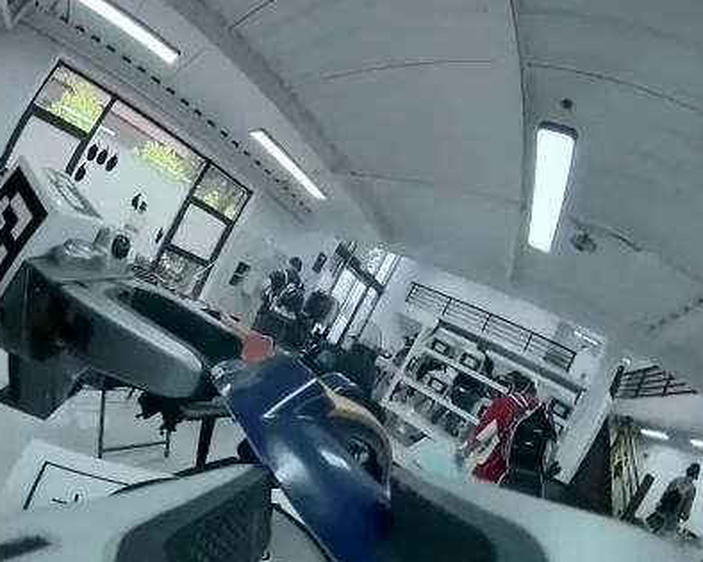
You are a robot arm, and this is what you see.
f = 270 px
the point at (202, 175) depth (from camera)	12.8 feet.
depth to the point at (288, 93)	7.7 feet.
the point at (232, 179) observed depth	14.1 feet.
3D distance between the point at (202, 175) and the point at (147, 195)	3.0 feet.
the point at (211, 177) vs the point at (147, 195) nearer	The point at (147, 195).
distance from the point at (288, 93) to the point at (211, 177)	7.7 feet.
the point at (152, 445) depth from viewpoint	4.1 feet.
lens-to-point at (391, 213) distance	12.1 feet.
